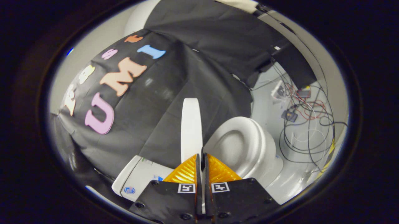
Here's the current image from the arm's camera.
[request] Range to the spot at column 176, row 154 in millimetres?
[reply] 641 millimetres.
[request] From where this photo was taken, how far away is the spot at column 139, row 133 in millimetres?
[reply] 588 millimetres.
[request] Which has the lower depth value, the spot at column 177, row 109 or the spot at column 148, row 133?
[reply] The spot at column 148, row 133.
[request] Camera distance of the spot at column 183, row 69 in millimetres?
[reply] 775 millimetres.
